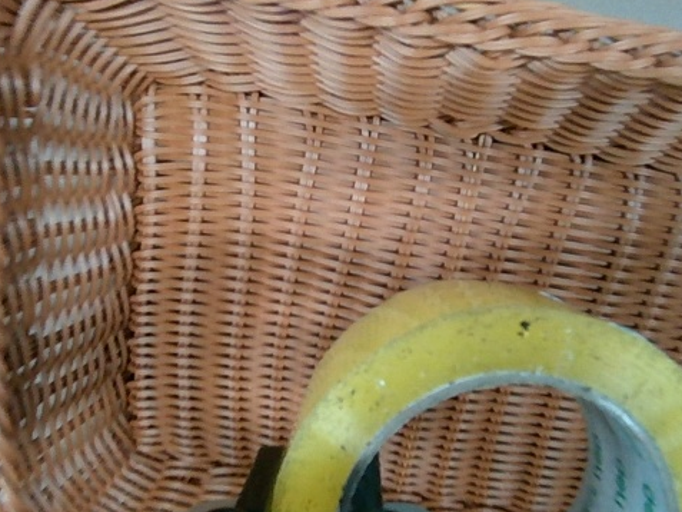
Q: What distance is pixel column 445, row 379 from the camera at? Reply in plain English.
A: It's about 12.0 cm away.
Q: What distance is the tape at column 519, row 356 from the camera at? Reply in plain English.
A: It's about 11.9 cm away.
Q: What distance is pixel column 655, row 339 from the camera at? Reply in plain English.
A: It's about 24.1 cm away.
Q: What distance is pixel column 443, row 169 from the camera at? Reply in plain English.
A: It's about 23.2 cm away.
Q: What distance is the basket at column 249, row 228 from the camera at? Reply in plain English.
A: It's about 24.1 cm away.
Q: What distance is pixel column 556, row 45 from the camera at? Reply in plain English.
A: It's about 16.5 cm away.
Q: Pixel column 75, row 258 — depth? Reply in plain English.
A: It's about 22.1 cm away.
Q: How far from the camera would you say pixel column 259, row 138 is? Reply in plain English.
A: Depth: 23.4 cm.
